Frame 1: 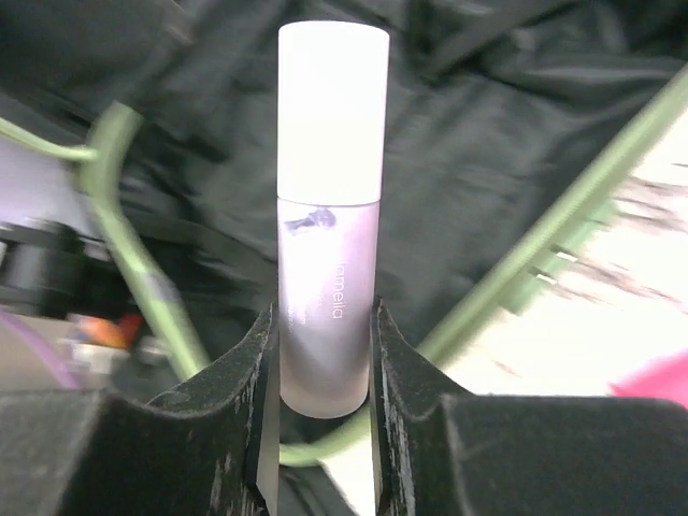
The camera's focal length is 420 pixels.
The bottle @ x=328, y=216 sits 0.114 metres from the camera.
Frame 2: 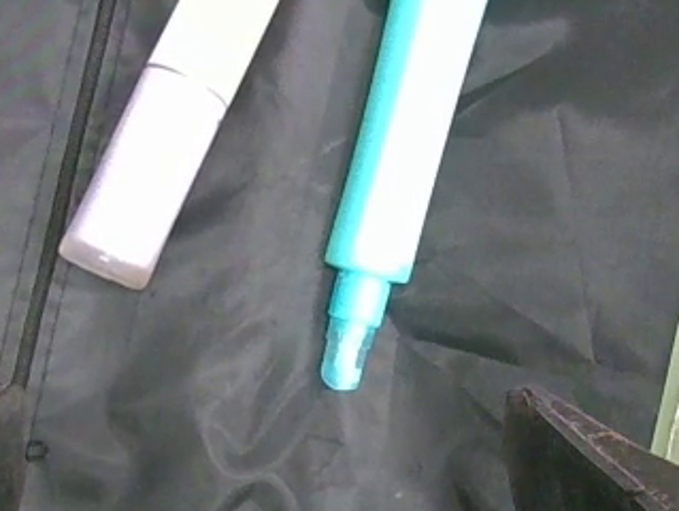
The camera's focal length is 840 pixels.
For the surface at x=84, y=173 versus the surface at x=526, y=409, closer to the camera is the surface at x=526, y=409.
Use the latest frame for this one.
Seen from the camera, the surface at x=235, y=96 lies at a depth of 0.297 metres.
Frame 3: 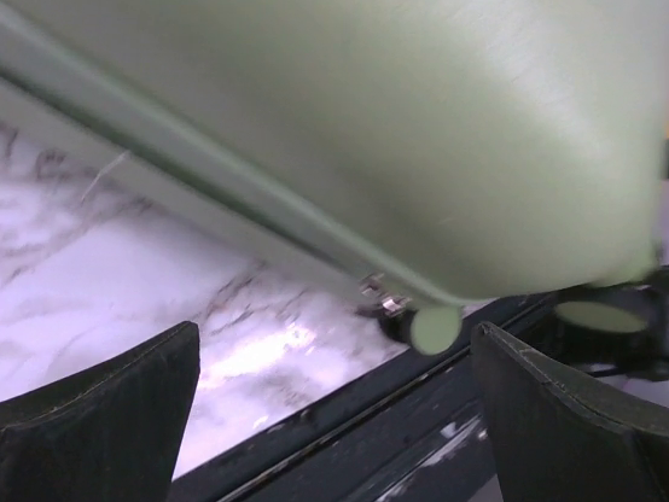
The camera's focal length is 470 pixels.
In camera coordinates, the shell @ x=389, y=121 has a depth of 0.150 metres.
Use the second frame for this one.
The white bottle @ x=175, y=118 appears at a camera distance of 0.277 metres.
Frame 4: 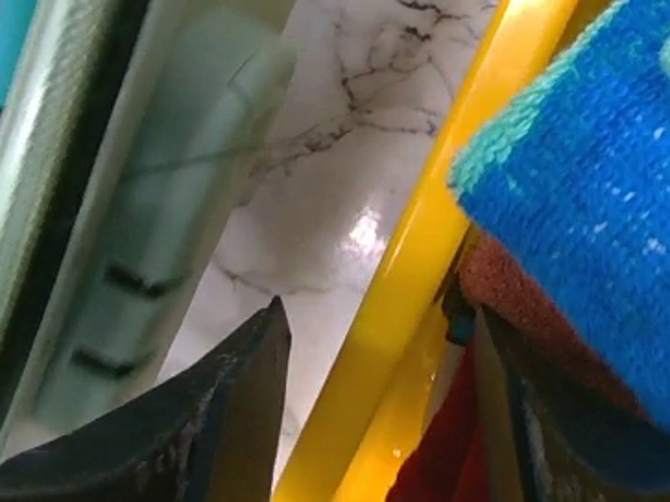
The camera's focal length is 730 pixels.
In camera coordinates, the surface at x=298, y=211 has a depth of 0.200 metres.
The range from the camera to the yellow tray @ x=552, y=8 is 0.113 metres.
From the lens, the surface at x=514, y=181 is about 0.092 metres away.
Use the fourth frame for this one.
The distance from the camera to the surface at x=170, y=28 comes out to 0.094 metres.
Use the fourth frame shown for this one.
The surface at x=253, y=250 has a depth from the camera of 0.207 metres.
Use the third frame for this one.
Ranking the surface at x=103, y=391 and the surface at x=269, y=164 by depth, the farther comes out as the surface at x=269, y=164.
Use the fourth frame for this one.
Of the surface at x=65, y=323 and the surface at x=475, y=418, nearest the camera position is the surface at x=65, y=323.
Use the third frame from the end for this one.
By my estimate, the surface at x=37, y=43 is 0.278 metres from the camera.
